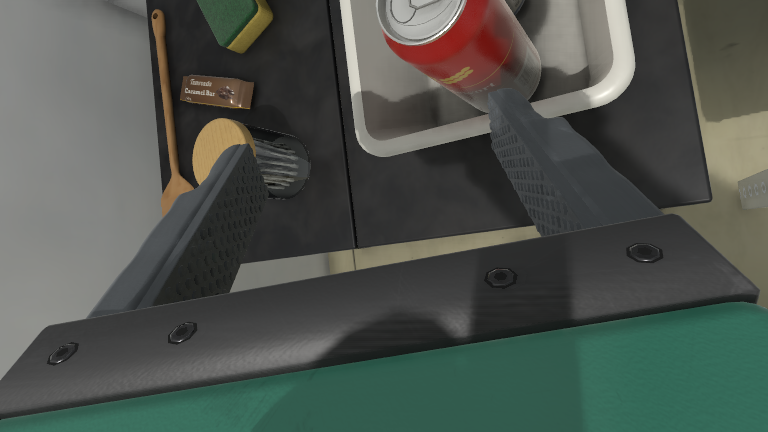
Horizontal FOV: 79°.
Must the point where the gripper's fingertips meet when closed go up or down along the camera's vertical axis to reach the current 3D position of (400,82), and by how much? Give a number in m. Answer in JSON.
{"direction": "up", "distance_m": 0.085}

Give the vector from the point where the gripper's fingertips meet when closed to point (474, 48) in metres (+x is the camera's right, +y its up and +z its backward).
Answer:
(0.056, 0.067, -0.077)

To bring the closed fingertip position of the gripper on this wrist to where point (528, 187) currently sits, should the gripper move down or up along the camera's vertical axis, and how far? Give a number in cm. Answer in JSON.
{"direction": "down", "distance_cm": 1.9}

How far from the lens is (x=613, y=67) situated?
0.266 meters

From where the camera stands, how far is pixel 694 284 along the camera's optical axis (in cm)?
6.0

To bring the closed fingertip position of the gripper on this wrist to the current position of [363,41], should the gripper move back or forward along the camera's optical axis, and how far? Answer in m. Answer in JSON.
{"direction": "forward", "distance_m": 0.178}

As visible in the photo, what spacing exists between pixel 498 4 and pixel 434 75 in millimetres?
53

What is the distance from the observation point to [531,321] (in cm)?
6.1

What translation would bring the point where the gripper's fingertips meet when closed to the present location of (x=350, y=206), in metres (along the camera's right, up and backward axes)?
(-0.030, -0.018, -0.292)

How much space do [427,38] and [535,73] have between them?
0.140m

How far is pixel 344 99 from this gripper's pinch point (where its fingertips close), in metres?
0.311

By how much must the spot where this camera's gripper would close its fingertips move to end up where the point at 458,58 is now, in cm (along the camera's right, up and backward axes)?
(4.7, 6.1, -7.8)

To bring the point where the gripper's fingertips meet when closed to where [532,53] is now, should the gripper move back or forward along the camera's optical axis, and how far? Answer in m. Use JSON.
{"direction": "forward", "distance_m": 0.158}

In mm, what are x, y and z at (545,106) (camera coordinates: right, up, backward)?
(99, 67, -284)

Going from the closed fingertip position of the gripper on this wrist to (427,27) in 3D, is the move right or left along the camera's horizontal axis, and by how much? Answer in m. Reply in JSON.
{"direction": "right", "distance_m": 0.028}

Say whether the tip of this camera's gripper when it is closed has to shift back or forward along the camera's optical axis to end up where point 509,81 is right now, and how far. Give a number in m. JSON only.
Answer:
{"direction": "forward", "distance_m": 0.141}

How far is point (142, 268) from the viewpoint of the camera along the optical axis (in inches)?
4.50

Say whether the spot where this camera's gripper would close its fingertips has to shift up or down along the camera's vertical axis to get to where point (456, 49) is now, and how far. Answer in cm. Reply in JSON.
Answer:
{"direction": "up", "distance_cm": 6.3}

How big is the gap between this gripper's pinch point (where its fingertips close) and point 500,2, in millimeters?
146
